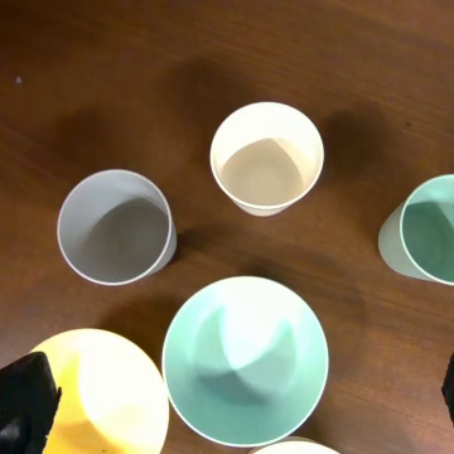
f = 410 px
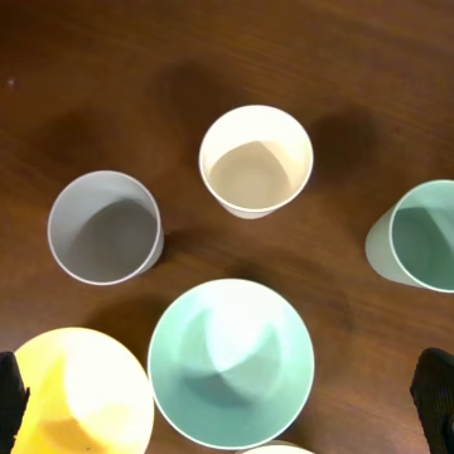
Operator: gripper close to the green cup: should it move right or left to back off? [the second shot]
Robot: left
